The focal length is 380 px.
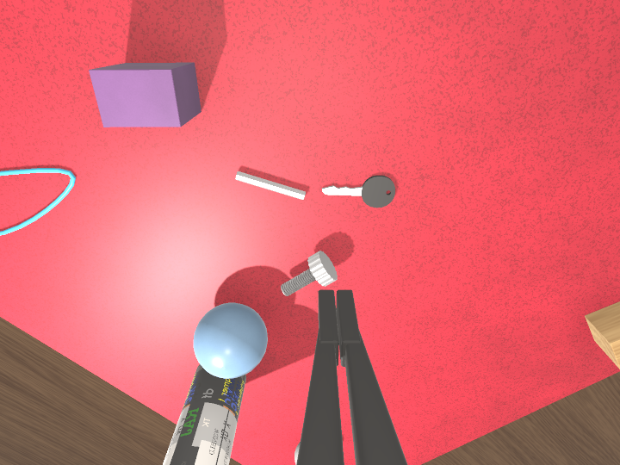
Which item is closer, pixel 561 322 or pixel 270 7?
pixel 270 7

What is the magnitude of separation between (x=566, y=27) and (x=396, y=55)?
0.363ft

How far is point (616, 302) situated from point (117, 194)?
1.494 ft

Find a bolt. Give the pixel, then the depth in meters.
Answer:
[316,272], 0.314 meters

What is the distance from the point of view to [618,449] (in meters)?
1.929

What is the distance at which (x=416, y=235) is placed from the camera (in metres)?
0.327

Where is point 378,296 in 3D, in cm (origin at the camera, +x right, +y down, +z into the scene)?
(6.4, 6.0, 35.8)

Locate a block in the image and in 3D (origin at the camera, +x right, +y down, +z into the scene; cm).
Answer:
(146, 94), at (-9.8, -8.3, 23.0)

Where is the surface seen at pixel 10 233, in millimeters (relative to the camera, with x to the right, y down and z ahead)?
(-260, 1, 333)

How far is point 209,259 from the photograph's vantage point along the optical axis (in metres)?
0.342

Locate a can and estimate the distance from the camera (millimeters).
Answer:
(207, 421), 330 millimeters

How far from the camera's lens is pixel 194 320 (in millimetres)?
376

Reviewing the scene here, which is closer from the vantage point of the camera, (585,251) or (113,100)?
(113,100)

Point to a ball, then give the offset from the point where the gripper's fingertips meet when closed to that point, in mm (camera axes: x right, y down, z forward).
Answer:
(230, 340), offset (-76, 58, 145)

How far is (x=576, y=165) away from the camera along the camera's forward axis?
0.296 m

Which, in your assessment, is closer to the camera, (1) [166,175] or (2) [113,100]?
(2) [113,100]

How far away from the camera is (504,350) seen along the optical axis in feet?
1.269

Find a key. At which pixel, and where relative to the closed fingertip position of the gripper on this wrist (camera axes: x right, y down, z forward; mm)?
(368, 191), offset (36, -63, 138)

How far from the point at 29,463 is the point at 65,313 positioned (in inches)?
95.82

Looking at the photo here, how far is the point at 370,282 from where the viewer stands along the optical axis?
0.350 meters

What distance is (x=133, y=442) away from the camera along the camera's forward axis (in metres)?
1.973

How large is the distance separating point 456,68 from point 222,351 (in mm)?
275
